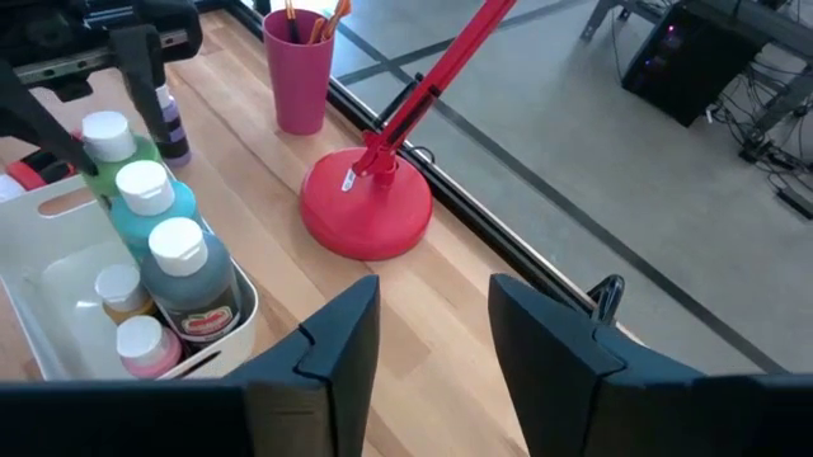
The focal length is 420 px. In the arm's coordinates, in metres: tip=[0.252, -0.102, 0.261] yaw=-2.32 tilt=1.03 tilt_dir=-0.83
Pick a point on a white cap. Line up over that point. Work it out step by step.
White cap: at (179, 249)
Going straight down, the gripper lands: below the image
Offset right in the image ≈ -0.120 m
Offset up in the image ≈ 0.075 m
Image right, in the arm's axes = (cos(yaw), sin(yaw)) = (cos(-2.32), sin(-2.32)) = (-0.681, -0.732)
Image up, in the arm's axes = (-sin(yaw), cos(yaw)) = (0.732, -0.681)
Move = offset right * image right + offset up * image up = -0.120 * (-0.681, -0.732) + 0.075 * (0.732, -0.681) = (0.137, 0.037) m
Target = tip + move = (0.252, -0.102) + (0.137, 0.037) = (0.389, -0.065) m
Distance to move = sqrt(0.137^2 + 0.037^2) = 0.142 m
Already lined up (within 0.02 m)? 0.142 >= 0.02, so no
